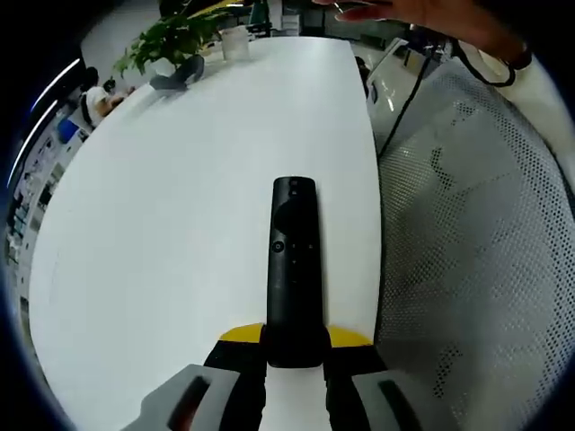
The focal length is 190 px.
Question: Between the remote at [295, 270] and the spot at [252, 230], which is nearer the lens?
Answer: The remote at [295, 270]

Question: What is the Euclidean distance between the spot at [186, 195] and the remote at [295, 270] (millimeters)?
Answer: Roughly 145 millimeters

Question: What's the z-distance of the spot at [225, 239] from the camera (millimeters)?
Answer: Roughly 156 millimeters

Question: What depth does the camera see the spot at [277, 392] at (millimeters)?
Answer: Roughly 103 millimeters

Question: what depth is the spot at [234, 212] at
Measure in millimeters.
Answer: Roughly 167 millimeters

